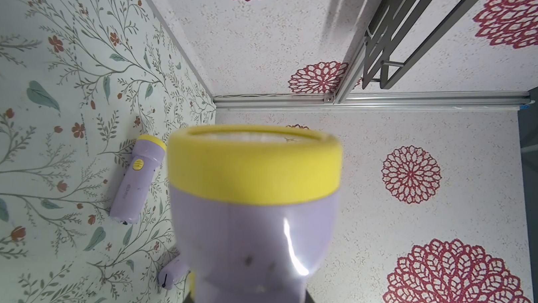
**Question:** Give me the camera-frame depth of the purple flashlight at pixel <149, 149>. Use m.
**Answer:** 0.321 m

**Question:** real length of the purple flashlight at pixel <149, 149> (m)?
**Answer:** 0.117 m

